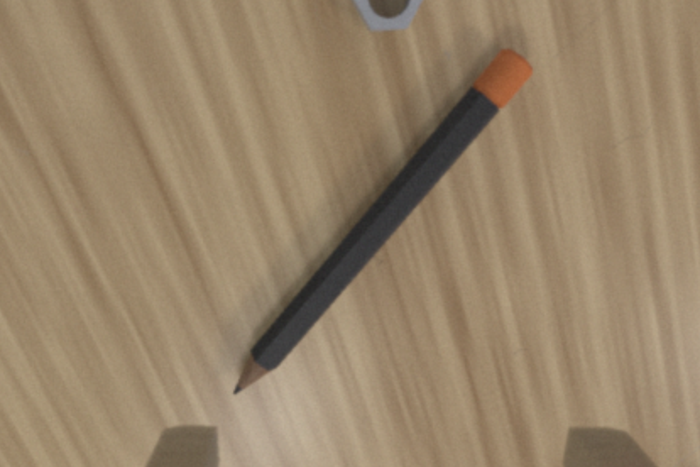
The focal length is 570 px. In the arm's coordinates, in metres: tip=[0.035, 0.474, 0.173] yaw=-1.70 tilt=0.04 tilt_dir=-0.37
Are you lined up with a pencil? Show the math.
Pencil: at (388, 212)
Where the gripper would land: (352, 247)
Gap right in the picture ≈ 0.011 m
Gap up in the picture ≈ 0.010 m
Picture right, in the arm's axes = (cos(yaw), sin(yaw)) = (cos(-1.70), sin(-1.70)) = (-0.129, -0.992)
Picture up, in the arm's axes = (-sin(yaw), cos(yaw)) = (0.992, -0.129)
Move = gap right × picture right + gap up × picture up = 0.011 × (-0.129, -0.992) + 0.010 × (0.992, -0.129) = (0.009, -0.012) m
Goal = tip + move = (0.035, 0.474) + (0.009, -0.012) = (0.044, 0.462) m
Distance to move = √(0.009² + (-0.012)²) = 0.015 m
Lined up (within 0.02 m)? 0.015 < 0.02, so yes
